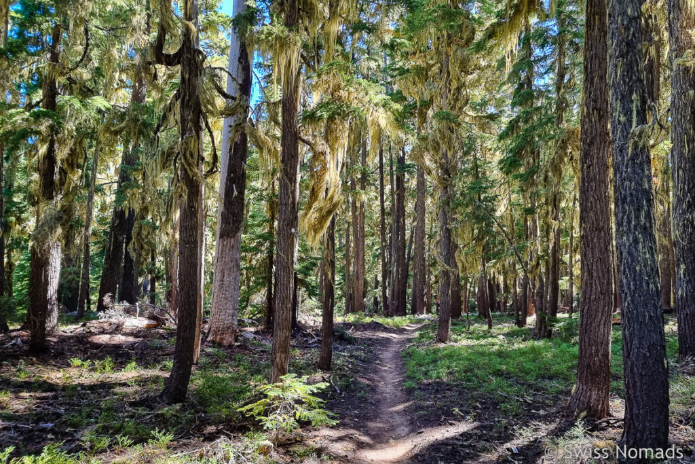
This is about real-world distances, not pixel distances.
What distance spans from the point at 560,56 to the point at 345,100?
1106cm

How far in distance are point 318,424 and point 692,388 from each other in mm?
6552

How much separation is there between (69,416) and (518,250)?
50.4 ft

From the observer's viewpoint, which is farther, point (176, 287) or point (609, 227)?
point (176, 287)

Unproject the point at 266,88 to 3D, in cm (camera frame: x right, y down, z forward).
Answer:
(-281, -495, 1383)

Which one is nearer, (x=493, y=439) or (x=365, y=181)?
(x=493, y=439)

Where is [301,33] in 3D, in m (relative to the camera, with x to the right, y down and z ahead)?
(-0.84, -3.64, 7.34)

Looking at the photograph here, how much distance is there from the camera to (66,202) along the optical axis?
30.8 ft

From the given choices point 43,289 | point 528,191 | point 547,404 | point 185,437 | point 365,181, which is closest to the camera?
point 185,437

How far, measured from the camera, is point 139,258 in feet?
56.2

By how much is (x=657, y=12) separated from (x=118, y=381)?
43.8 ft

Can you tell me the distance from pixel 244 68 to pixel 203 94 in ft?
16.7

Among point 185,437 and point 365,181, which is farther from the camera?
point 365,181

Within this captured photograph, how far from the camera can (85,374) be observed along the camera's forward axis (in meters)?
8.01

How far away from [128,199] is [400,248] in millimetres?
15788

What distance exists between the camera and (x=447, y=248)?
1488 centimetres

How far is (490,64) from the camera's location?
52.7 ft

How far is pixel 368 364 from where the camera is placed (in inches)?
474

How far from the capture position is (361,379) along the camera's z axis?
10.0m

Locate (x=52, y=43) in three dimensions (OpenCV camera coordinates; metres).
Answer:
(-7.06, -4.50, 9.57)

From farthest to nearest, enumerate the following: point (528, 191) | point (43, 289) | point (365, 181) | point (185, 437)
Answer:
point (365, 181) → point (528, 191) → point (43, 289) → point (185, 437)

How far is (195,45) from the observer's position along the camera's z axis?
23.4 ft

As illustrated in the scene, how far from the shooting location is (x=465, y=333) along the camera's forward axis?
16953mm
